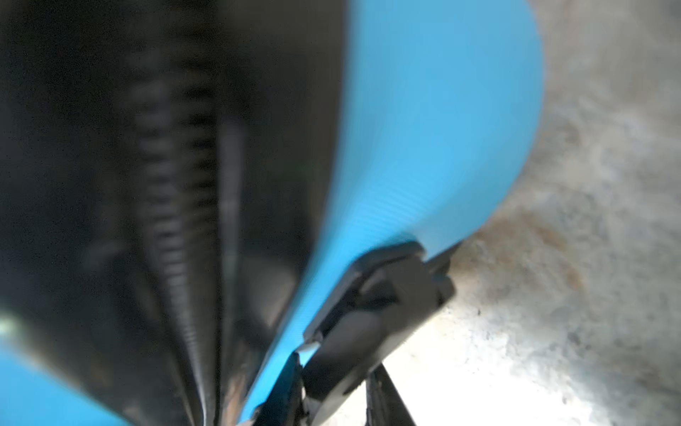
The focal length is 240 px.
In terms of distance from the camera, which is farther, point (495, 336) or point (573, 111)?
point (495, 336)

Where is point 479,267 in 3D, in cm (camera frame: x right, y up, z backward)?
(6.4, -1.5, -10.1)

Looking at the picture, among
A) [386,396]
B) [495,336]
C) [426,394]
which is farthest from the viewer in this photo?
[426,394]

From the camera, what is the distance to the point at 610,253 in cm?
6.8

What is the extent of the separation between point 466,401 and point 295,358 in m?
0.088

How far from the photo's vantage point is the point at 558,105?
75mm

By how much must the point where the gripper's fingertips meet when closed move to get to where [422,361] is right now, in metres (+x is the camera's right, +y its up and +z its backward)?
(0.054, -0.019, -0.039)

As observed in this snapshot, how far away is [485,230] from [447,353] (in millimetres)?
62

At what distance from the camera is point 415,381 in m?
0.140

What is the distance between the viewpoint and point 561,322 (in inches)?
3.12

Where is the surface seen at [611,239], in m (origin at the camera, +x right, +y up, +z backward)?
(0.081, -0.002, -0.068)

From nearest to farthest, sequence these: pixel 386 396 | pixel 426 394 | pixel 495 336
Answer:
pixel 386 396 → pixel 495 336 → pixel 426 394

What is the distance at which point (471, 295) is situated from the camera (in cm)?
10.5

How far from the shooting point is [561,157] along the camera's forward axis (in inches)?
2.96

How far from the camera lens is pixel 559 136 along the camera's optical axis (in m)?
0.075

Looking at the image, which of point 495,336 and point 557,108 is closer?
point 557,108

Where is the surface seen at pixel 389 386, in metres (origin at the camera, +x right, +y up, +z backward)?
(0.019, -0.045, -0.074)

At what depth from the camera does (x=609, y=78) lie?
0.215 feet

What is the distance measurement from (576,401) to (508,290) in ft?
0.117

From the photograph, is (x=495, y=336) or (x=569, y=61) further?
(x=495, y=336)

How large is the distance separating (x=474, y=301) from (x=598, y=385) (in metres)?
0.040

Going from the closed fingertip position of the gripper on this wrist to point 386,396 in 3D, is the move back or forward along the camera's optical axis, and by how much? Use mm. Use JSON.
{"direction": "back", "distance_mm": 25}

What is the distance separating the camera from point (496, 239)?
0.309ft

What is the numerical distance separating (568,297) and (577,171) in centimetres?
3.7

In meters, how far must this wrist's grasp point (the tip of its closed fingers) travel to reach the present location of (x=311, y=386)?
0.016

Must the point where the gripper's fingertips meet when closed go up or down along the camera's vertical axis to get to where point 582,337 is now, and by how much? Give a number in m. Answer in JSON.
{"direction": "up", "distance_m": 0.019}
